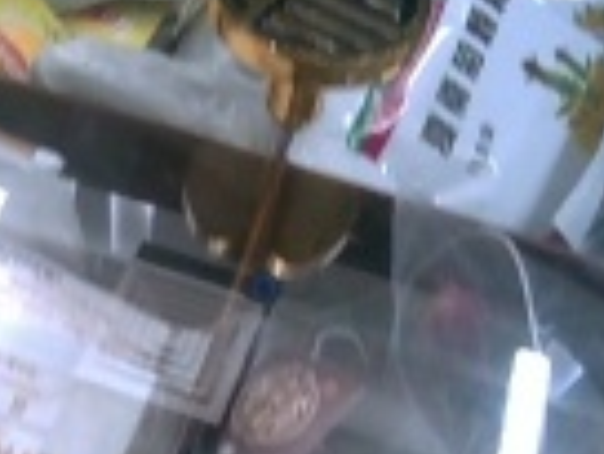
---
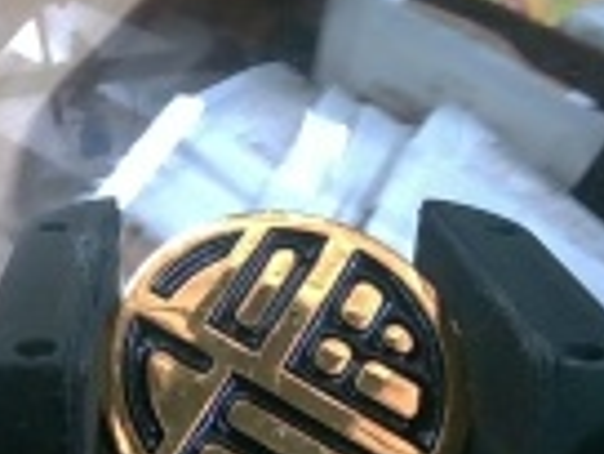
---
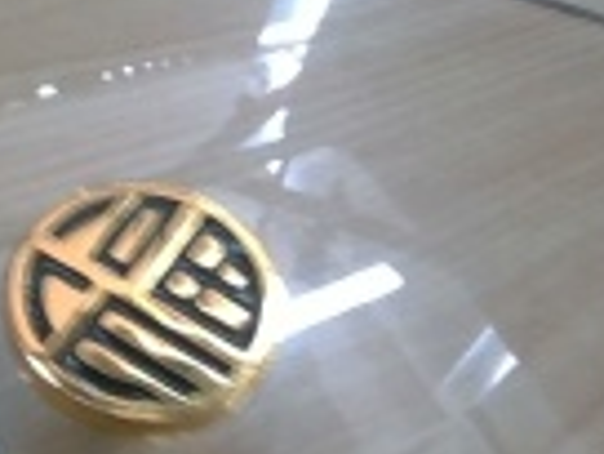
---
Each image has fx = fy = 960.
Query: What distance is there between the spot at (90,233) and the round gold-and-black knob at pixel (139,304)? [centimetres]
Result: Approx. 1.1 cm
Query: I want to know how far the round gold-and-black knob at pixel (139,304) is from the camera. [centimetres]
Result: Approx. 11.1 cm
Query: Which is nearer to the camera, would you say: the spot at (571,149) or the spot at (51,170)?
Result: The spot at (51,170)
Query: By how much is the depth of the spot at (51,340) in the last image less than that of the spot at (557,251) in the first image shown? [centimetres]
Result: 6.5 cm
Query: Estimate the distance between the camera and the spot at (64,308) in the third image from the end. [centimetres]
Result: Approx. 16.9 cm
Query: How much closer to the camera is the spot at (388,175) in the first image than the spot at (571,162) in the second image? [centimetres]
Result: 4.4 cm
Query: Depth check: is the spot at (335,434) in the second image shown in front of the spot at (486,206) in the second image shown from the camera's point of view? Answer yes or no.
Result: Yes
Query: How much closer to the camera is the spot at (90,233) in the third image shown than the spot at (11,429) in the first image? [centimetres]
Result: 3.9 cm
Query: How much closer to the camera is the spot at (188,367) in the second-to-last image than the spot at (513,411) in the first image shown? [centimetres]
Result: 6.3 cm
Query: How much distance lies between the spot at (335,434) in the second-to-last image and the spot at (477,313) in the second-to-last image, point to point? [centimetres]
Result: Approx. 1.7 cm
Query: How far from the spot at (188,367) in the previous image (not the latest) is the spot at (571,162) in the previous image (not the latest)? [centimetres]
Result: Approx. 15.1 cm
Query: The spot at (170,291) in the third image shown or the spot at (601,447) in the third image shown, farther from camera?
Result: The spot at (601,447) in the third image shown
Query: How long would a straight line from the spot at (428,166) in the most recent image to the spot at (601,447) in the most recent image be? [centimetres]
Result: Approx. 5.7 cm
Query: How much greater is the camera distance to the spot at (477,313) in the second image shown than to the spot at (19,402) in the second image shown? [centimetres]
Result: Approx. 2.1 cm
